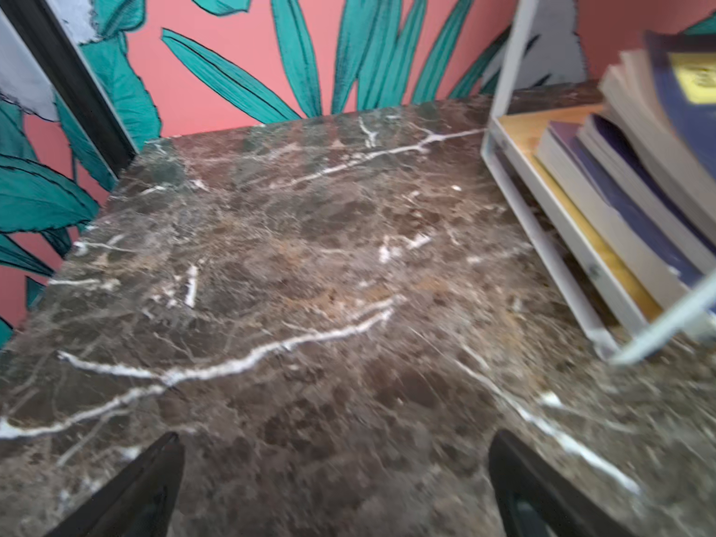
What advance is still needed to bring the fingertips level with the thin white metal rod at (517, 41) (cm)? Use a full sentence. The gripper's remaining advance to be level with the thin white metal rod at (517, 41) is 22 cm.
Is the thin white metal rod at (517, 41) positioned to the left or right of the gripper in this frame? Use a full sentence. In the photo, the thin white metal rod at (517, 41) is found to the right of the gripper.
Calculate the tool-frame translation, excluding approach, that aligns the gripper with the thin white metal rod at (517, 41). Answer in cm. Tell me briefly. Go 14 cm right and 13 cm up.
